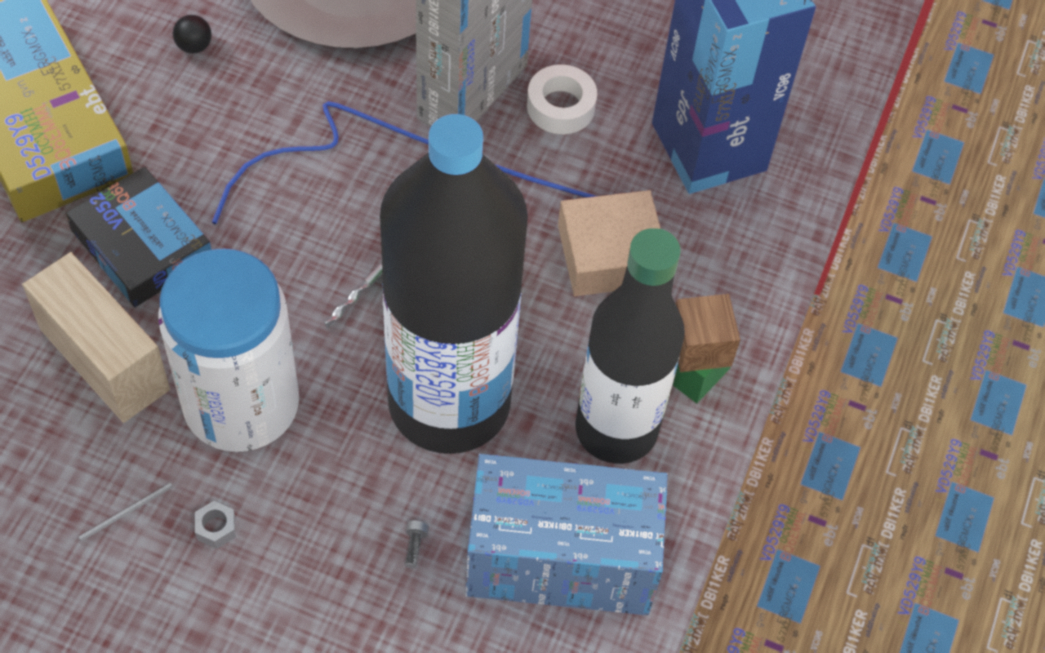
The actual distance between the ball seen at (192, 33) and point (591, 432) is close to 46 cm.
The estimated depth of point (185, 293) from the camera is 106 cm.
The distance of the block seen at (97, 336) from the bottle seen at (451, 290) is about 29 cm.
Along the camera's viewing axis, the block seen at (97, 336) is 113 cm out.
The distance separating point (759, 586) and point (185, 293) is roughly 110 cm.
